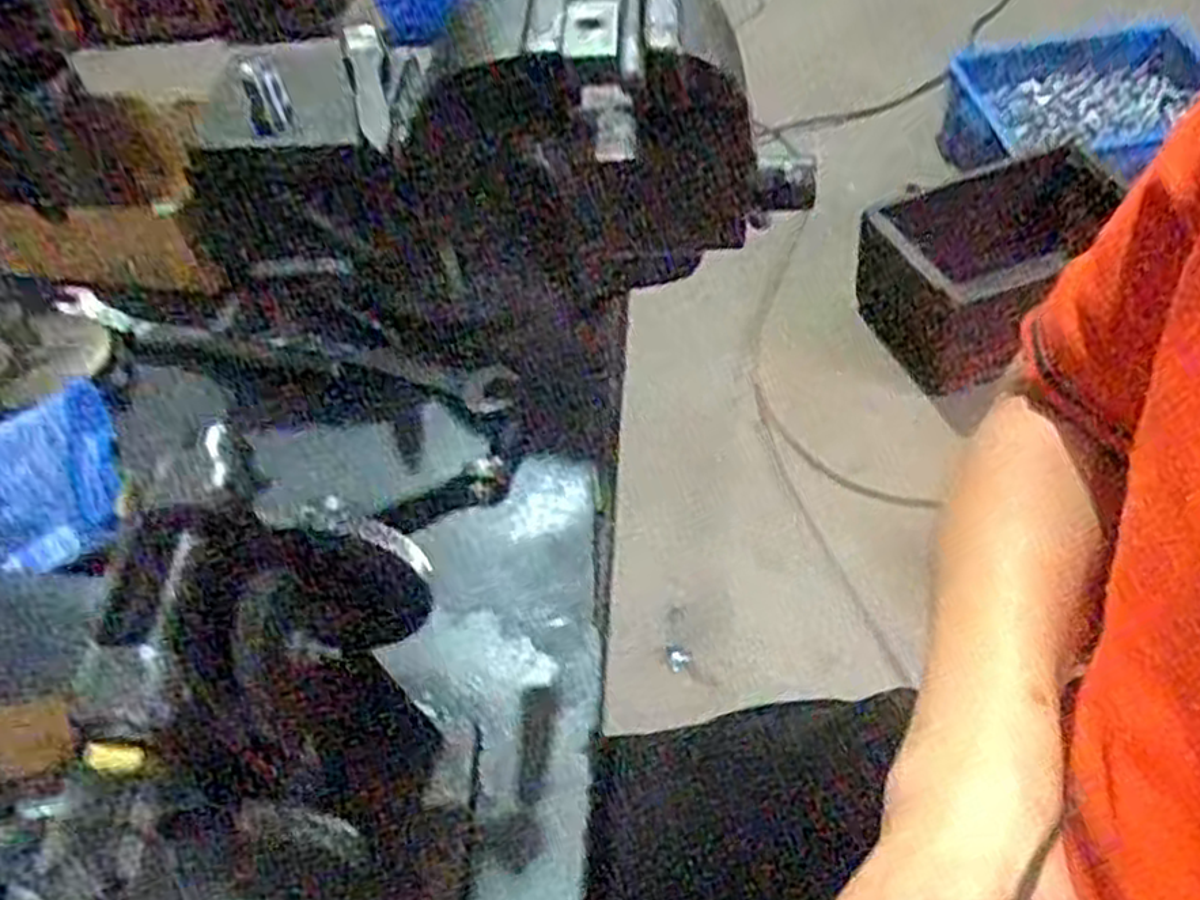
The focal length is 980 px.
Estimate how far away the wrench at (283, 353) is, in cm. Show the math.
Edges: (57, 309), (514, 396)
Actual size parallel to the image plane ≈ 26.5 cm
Size in the image = √((514 - 57)² + (396 - 309)²) = 465 px
Depth = focal length × actual size / size in the image = 980 × 26.5 / 465 = 55.8 cm
